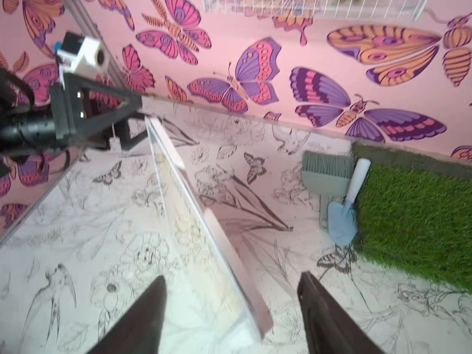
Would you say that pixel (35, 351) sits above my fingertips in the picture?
No.
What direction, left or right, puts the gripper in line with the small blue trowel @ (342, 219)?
Hmm, right.
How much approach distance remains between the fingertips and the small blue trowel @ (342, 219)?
Around 283 millimetres to go.
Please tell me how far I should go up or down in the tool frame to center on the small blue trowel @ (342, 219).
It's 186 millimetres down.
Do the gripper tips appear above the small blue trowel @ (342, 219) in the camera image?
No.
